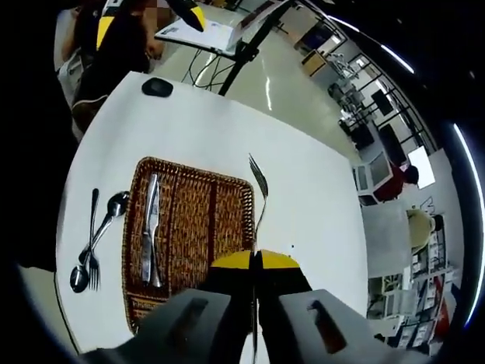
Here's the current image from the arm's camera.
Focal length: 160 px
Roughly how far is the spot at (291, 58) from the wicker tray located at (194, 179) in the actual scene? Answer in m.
~5.63 meters.
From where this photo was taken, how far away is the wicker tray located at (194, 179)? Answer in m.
~0.35 meters.
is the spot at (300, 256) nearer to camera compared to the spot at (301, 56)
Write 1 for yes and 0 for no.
1
